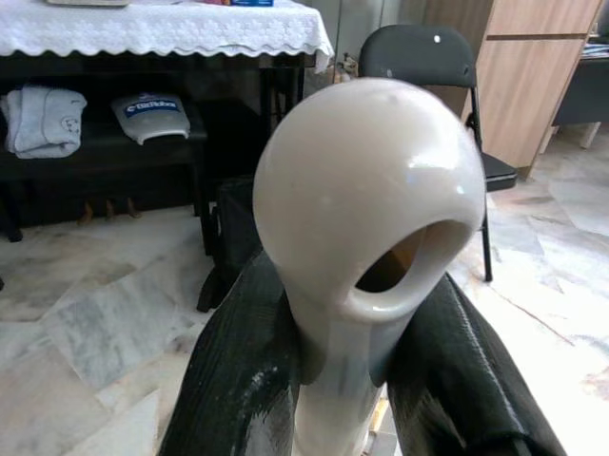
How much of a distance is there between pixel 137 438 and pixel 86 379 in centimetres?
20.8

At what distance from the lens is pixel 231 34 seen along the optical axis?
1.01 m

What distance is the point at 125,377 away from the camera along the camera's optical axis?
918 mm

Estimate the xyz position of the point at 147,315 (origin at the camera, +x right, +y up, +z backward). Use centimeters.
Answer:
(-44.8, -25.5, -106.7)

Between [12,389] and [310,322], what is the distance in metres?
1.12

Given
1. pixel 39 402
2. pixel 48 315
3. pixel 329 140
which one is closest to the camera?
pixel 329 140

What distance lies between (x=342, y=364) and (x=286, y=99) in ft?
4.05

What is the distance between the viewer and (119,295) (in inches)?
44.10

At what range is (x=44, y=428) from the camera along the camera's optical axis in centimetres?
82.5

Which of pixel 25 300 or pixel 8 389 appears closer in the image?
pixel 8 389

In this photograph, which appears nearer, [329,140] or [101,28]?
[329,140]

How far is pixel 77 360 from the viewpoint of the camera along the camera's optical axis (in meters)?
0.95

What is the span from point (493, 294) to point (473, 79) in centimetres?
68.5

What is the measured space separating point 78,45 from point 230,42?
1.177 feet

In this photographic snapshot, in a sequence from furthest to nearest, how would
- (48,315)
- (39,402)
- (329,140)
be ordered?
(48,315) > (39,402) > (329,140)

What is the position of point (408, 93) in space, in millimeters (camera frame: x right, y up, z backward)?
(18, 24, -70)

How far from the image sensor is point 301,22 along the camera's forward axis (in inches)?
41.87

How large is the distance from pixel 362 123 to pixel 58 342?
1.17 meters

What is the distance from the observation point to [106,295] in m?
1.12

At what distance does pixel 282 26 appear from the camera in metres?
1.05

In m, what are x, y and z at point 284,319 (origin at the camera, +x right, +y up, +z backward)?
(-0.004, -0.016, -0.064)

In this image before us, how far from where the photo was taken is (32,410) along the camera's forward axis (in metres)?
0.85

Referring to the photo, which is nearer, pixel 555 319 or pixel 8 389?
pixel 8 389
